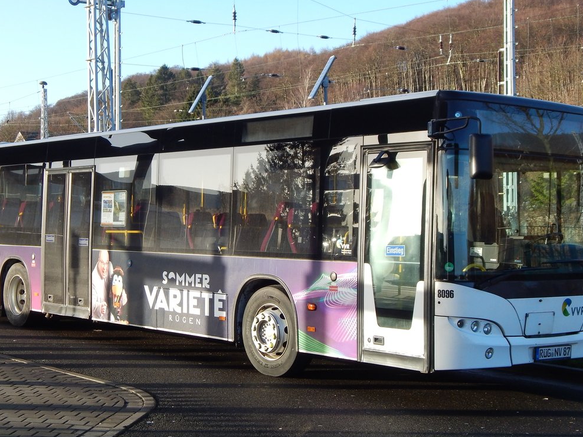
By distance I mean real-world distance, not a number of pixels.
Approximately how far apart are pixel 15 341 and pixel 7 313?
2060mm

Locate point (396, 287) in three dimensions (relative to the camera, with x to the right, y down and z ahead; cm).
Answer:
(105, 69, 801)

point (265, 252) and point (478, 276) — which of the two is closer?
point (478, 276)

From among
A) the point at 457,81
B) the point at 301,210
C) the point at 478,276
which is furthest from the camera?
the point at 457,81

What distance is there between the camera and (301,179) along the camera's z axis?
913 centimetres

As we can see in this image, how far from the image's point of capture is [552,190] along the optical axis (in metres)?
8.20

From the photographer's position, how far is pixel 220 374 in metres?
9.70

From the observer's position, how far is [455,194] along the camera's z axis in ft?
25.0

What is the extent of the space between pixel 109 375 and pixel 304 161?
345 centimetres

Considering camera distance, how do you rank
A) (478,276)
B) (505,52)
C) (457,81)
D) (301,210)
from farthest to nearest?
(457,81) > (505,52) > (301,210) > (478,276)

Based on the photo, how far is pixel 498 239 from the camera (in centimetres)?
770

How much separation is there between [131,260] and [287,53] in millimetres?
69935

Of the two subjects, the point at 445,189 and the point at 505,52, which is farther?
the point at 505,52

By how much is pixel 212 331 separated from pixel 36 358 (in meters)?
2.47

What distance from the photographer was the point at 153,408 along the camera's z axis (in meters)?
7.70

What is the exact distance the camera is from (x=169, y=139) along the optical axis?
10912 mm

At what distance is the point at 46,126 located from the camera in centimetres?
4625

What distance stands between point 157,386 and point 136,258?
290 cm

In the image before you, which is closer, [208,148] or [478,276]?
[478,276]

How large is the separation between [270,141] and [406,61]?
47865 mm

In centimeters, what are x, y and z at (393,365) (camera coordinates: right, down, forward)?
(102, 148, 800)

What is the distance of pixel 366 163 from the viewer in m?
8.42

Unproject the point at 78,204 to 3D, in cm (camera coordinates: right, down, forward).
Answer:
(-338, -22, 1250)
